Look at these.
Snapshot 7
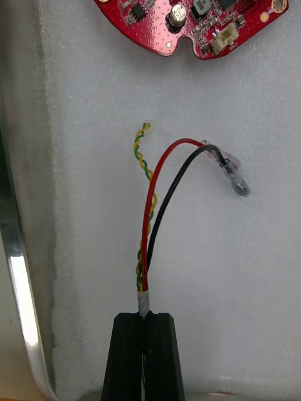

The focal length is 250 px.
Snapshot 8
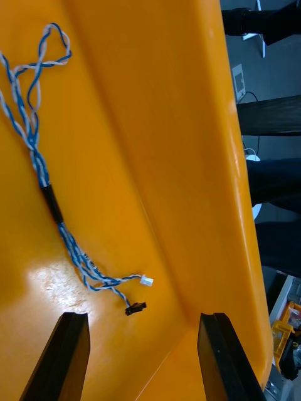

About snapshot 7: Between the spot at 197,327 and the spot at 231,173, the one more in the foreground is the spot at 231,173.
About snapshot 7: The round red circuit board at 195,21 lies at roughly 3.8 inches from the camera.
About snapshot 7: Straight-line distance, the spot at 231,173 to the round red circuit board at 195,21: 2.6 inches.
